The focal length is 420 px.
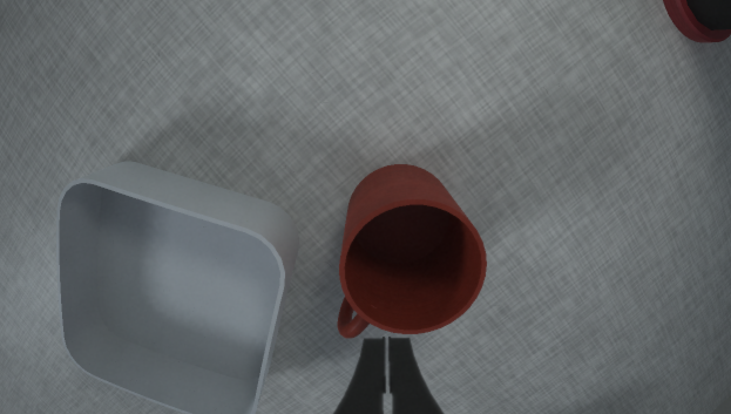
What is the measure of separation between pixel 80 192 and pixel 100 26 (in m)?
0.14

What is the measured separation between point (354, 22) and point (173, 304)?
0.917ft

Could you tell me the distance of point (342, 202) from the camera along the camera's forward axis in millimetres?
323

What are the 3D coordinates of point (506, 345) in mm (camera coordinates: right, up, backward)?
(129, -127, -360)

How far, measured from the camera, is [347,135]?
30.9 cm

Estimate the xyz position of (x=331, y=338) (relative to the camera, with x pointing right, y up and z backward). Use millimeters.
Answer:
(-30, -114, -357)

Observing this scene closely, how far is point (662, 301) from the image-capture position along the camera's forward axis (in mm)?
350

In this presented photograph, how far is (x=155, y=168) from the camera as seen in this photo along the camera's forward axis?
314 millimetres

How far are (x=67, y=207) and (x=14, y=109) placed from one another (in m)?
0.14

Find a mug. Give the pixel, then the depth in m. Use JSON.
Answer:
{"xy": [407, 255], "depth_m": 0.330}

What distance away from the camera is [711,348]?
0.37m

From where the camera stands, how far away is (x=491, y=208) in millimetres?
324

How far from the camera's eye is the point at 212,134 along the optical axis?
308 millimetres

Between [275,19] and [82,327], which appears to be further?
[82,327]

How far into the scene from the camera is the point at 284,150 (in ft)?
1.02

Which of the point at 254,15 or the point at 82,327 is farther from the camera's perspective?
the point at 82,327

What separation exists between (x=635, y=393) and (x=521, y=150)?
1.078 ft
